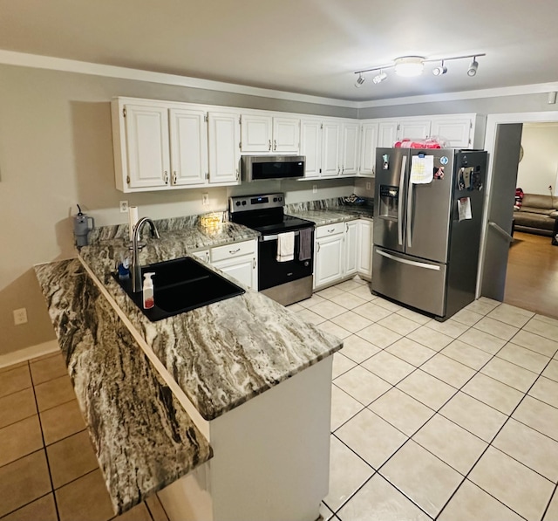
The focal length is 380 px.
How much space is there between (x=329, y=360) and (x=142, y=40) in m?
2.22

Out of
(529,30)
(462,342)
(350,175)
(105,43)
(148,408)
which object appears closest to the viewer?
(148,408)

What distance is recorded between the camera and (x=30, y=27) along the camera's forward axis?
2.12 m

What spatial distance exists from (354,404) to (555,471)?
1178 mm

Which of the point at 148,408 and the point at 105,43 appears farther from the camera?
the point at 105,43

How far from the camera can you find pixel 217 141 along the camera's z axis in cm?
359

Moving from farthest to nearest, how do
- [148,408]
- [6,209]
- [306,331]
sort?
[6,209]
[306,331]
[148,408]

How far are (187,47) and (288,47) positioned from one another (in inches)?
26.5

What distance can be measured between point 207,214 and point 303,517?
292 cm

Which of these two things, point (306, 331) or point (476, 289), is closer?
point (306, 331)

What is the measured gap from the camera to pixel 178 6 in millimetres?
1781

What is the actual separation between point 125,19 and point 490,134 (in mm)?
3697

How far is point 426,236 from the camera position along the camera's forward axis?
3867mm

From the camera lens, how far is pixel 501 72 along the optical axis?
3.15 metres

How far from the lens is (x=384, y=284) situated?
444 cm

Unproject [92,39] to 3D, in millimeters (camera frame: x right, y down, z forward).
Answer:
(-1163, -1378, 2350)

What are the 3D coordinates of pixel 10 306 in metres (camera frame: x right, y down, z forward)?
(-2.19, 0.38, 3.07)

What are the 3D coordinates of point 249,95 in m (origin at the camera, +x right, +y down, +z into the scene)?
(-0.31, -1.77, 4.04)

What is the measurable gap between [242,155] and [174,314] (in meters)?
2.35

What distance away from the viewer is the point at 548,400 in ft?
8.98

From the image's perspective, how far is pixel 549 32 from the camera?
6.82 ft

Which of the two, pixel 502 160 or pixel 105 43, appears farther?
pixel 502 160

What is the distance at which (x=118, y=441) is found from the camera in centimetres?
122
